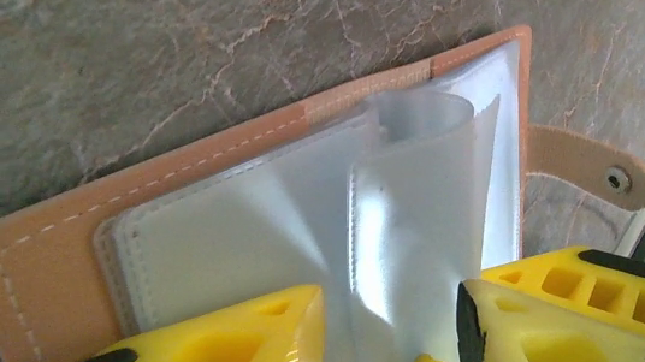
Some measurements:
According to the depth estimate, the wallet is 11.2 centimeters from the camera.
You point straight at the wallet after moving 0.3 centimeters to the left and 1.1 centimeters up.
